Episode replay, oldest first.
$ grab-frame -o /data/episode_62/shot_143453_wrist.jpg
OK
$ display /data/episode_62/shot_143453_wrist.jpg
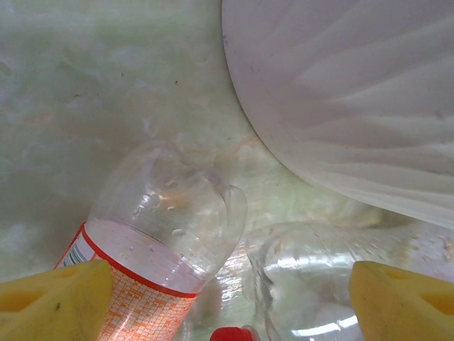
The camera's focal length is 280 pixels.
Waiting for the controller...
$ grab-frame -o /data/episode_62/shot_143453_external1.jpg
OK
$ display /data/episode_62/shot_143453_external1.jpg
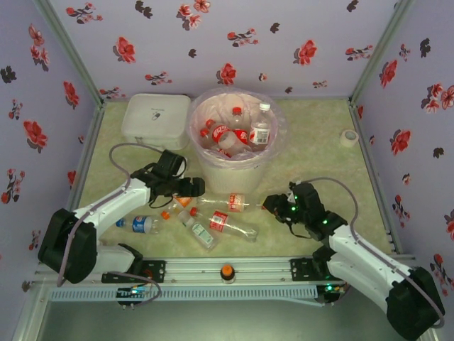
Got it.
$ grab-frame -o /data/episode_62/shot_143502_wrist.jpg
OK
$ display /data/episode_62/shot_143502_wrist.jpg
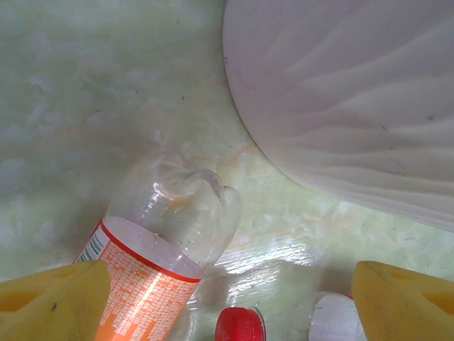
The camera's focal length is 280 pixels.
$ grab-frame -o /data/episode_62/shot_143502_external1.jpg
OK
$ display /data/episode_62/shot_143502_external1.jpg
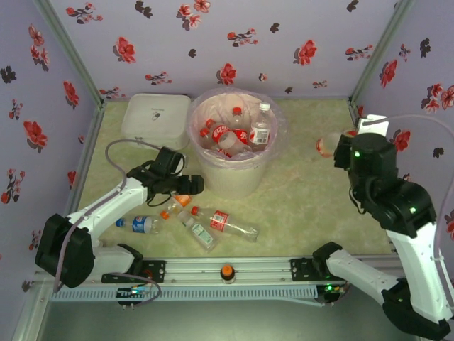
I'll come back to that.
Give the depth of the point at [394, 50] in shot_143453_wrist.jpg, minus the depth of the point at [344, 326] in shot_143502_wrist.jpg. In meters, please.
-0.157 meters
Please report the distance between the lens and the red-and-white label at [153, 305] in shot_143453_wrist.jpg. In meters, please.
approximately 0.099 meters
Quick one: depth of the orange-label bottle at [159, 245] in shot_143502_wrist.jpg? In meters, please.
approximately 0.123 meters
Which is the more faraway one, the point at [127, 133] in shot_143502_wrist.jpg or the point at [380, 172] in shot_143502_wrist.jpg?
the point at [127, 133] in shot_143502_wrist.jpg
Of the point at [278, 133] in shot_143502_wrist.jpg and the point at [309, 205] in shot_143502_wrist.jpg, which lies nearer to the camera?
the point at [278, 133] in shot_143502_wrist.jpg
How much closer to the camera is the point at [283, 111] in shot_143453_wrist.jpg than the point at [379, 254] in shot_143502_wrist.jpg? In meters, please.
0.108 meters
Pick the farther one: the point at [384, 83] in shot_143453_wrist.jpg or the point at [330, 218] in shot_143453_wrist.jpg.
the point at [330, 218] in shot_143453_wrist.jpg
